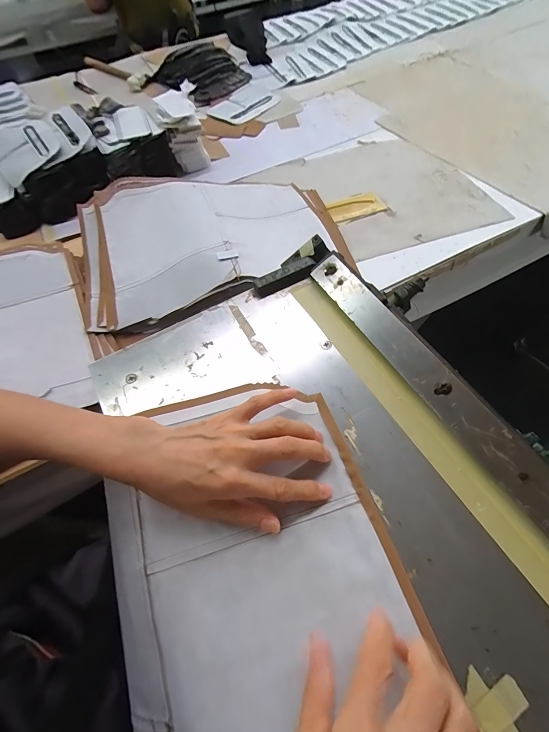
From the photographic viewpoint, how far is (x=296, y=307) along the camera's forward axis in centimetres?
38.5

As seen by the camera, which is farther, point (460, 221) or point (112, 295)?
point (460, 221)

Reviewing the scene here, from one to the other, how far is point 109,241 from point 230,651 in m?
0.602

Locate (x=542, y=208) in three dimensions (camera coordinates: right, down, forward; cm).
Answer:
(54.2, -31.8, 65.9)

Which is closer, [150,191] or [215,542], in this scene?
[215,542]

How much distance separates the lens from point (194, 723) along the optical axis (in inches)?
8.71

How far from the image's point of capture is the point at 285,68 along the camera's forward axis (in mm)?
1066

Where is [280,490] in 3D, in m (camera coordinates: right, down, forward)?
(0.004, 0.098, 0.257)

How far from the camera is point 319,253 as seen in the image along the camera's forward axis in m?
0.408

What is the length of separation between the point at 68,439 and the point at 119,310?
12.35 inches

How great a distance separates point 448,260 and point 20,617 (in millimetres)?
801

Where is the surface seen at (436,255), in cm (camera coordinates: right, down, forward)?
(29.4, -20.0, 58.8)

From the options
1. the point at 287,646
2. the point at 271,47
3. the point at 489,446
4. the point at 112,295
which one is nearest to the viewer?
the point at 287,646

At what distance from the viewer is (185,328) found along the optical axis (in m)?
0.377

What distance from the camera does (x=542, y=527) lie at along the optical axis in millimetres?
256

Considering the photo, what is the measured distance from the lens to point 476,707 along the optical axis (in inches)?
8.44

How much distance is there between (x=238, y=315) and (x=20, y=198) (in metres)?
0.631

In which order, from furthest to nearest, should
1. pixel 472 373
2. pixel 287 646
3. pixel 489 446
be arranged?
pixel 472 373
pixel 489 446
pixel 287 646

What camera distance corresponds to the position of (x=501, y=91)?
933 mm

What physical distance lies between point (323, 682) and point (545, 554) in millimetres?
192

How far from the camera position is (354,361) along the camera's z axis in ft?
1.176

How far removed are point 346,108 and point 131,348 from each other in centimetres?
99.0

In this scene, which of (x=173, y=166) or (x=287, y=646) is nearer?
(x=287, y=646)
